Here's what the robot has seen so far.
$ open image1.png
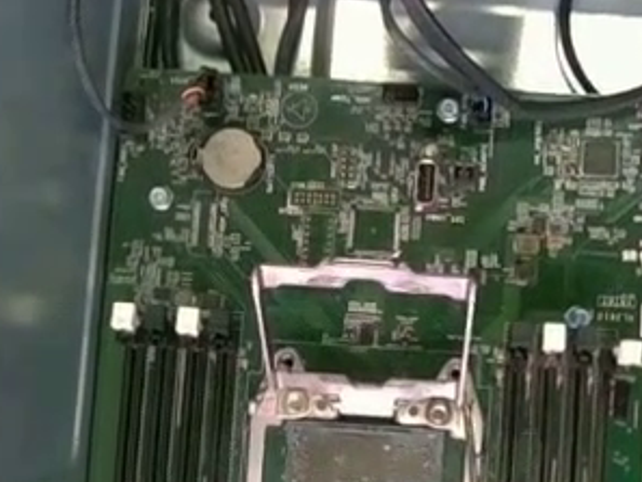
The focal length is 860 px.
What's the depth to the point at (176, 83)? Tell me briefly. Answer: The camera is 29.8 cm from the point at (176, 83).
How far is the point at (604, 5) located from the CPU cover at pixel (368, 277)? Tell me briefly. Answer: It comes to 13.0 cm.
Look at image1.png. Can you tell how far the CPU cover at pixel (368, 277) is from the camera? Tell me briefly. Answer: The camera is 27.6 cm from the CPU cover at pixel (368, 277).
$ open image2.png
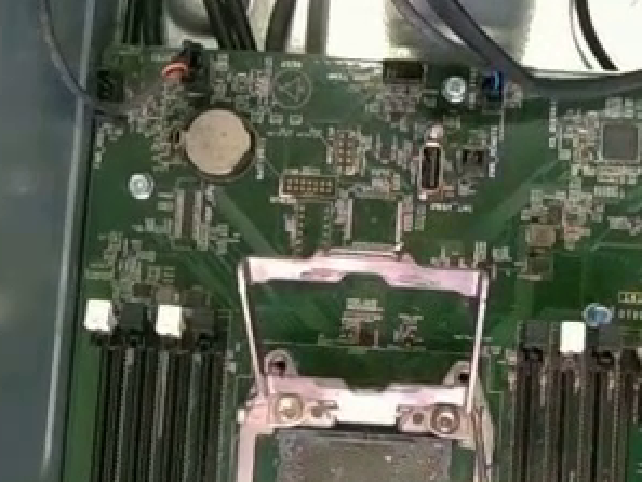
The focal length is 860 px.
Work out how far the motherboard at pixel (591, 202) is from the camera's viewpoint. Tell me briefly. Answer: About 25.5 cm.
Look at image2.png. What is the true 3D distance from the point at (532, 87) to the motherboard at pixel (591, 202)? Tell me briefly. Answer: Looks like 4.1 cm.
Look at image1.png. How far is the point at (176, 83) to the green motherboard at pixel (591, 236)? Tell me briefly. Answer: Estimated: 14.9 cm.
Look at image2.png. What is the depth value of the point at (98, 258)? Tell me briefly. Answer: The camera is 27.0 cm from the point at (98, 258).
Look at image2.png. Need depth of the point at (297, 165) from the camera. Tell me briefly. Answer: The camera is 26.6 cm from the point at (297, 165).
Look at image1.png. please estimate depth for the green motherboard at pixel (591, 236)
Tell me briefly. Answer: That's 27.8 cm.
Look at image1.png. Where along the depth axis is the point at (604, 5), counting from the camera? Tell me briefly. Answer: I'd estimate 29.7 cm.
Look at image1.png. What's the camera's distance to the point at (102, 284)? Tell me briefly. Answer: Estimated at 29.3 cm.
